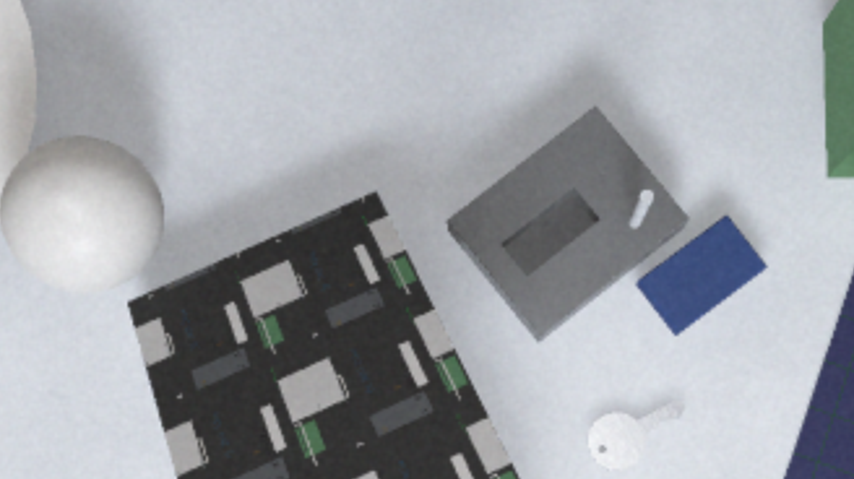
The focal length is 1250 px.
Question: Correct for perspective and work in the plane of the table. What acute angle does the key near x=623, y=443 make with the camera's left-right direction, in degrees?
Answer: 18°

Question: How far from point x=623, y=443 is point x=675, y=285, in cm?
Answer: 8.1 centimeters

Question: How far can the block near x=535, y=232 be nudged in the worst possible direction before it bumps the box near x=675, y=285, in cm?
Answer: 0.7 centimeters

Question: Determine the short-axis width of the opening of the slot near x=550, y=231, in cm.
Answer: 2.0 centimeters

